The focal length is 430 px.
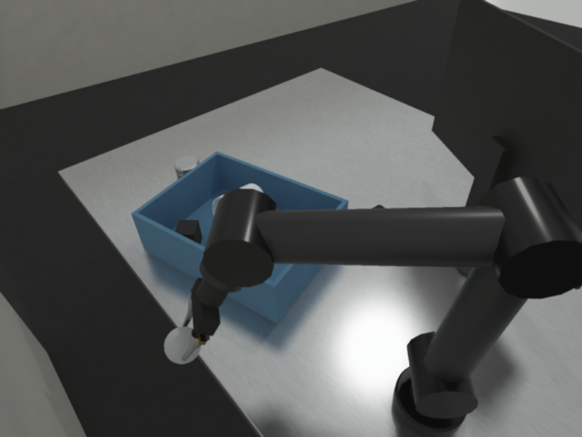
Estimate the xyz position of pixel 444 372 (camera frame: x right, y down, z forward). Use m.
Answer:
(0.224, 0.225, 0.626)

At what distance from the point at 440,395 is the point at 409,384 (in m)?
0.122

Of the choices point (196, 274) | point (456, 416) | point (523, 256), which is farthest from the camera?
point (196, 274)

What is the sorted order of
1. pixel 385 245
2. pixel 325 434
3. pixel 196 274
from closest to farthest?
pixel 385 245 < pixel 325 434 < pixel 196 274

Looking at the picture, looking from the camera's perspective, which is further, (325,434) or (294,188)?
(294,188)

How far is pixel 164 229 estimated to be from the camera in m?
0.936

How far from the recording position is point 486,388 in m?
0.776

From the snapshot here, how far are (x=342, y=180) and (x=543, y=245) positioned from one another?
2.779 ft

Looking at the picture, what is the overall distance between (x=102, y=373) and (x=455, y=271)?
1.307m

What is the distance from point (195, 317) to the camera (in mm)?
614

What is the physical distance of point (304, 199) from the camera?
3.478 feet

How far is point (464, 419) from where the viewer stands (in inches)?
27.82

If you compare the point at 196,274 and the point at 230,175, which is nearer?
the point at 196,274

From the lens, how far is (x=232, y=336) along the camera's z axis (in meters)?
0.870

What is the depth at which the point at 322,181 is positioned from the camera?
4.079ft

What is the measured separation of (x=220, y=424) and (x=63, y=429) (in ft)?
1.627

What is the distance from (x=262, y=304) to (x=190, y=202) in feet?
1.289

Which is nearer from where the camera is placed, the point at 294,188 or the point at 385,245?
the point at 385,245

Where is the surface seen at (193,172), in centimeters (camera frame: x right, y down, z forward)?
(-25.0, -11.8, 109.2)

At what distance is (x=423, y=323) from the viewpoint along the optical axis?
34.65 inches

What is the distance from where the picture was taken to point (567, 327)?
0.865 metres

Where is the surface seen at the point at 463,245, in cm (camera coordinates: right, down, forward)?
(18.9, 3.0, 46.7)

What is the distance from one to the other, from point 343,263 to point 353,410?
364mm
